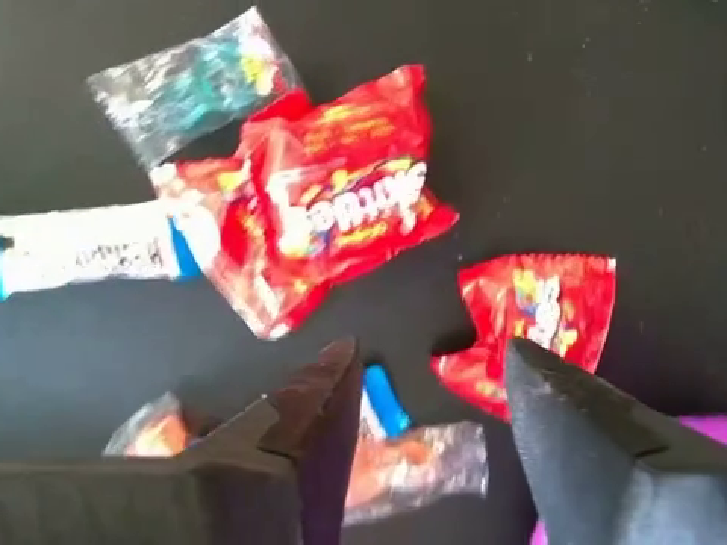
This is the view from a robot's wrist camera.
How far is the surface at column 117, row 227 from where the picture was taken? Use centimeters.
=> The distance between the lens and the surface at column 117, row 227 is 20.3 cm.
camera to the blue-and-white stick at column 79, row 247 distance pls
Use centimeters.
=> From the viewpoint of this photo, the blue-and-white stick at column 79, row 247 is 20.5 cm away.
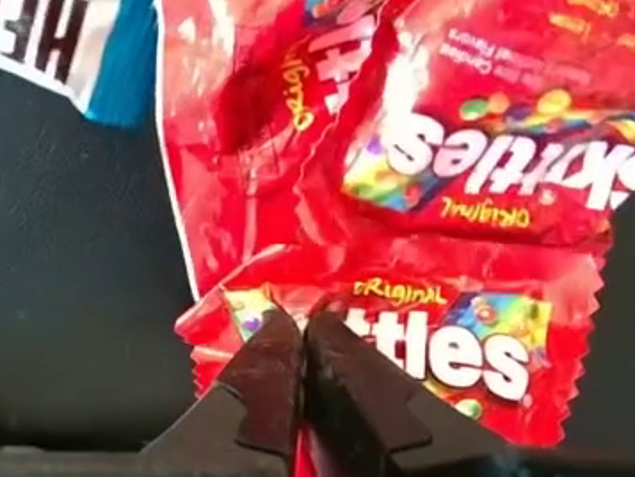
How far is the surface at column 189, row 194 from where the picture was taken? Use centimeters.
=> The distance between the lens and the surface at column 189, row 194 is 10.3 cm.
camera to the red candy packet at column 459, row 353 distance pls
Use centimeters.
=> From the viewpoint of this photo, the red candy packet at column 459, row 353 is 11.3 cm away.
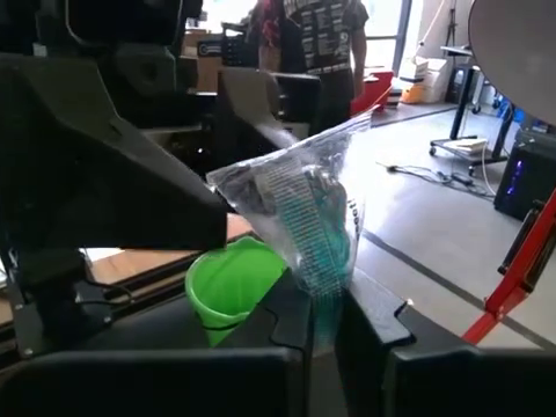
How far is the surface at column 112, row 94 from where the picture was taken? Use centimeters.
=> The distance between the lens and the surface at column 112, row 94 is 14.6 cm.
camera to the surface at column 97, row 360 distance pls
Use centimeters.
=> From the viewpoint of this photo, the surface at column 97, row 360 is 3.5 cm away.
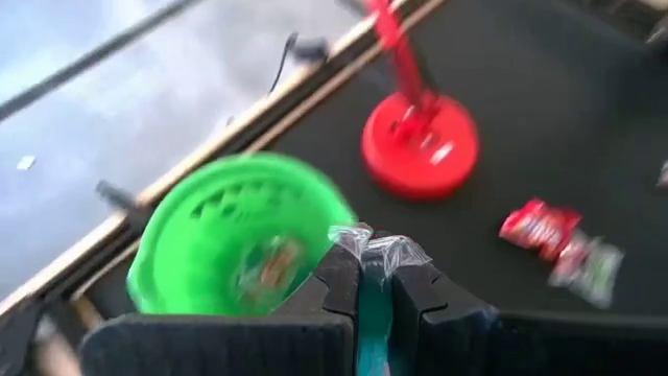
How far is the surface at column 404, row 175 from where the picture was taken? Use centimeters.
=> The distance between the lens and the surface at column 404, row 175 is 40.9 cm.
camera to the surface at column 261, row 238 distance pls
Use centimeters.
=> From the viewpoint of this photo, the surface at column 261, row 238 is 37.2 cm away.
